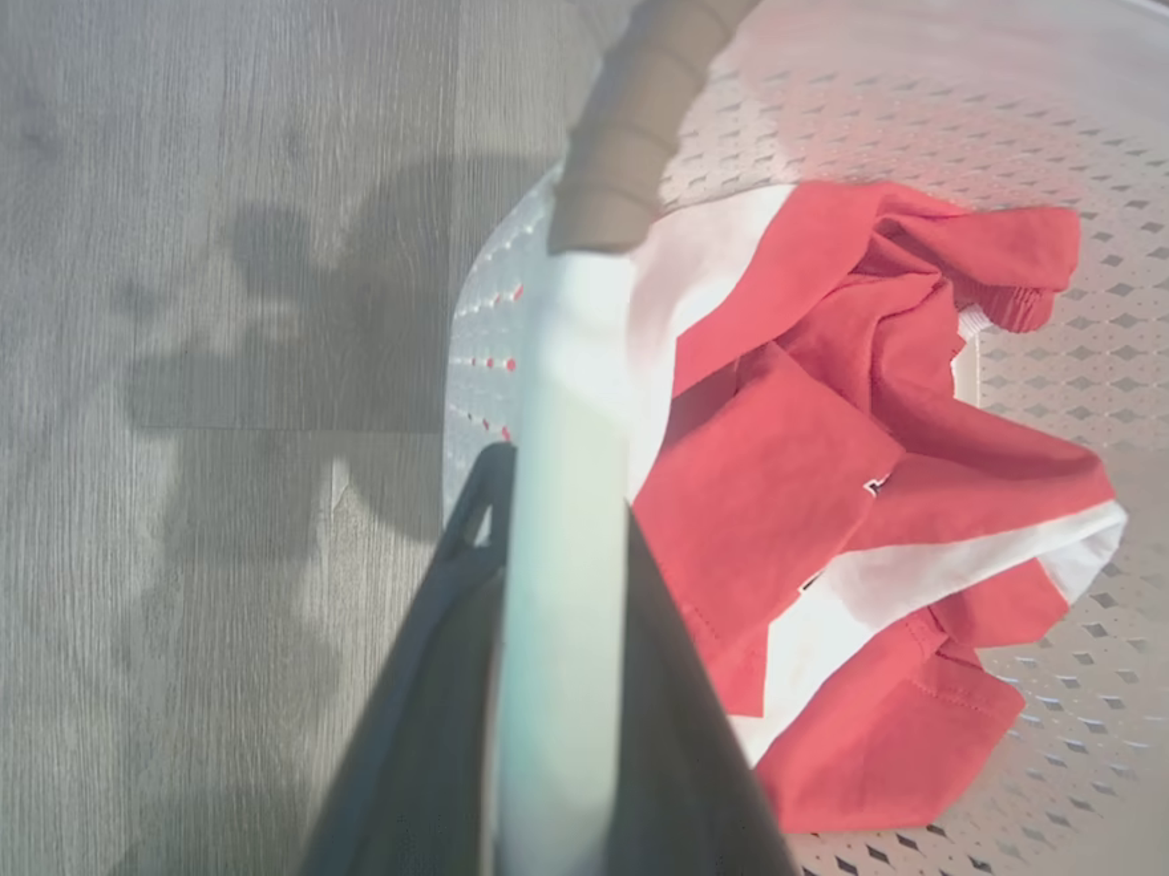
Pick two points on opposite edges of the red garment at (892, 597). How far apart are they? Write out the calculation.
True size: about 20.2 cm
Opposite edges: (828, 183), (927, 822)
Size in pixels = sqrt((927 - 828)^2 + (822 - 183)^2) = 647 px
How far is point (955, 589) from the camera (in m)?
0.174
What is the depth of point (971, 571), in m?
0.169
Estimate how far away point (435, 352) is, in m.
0.433
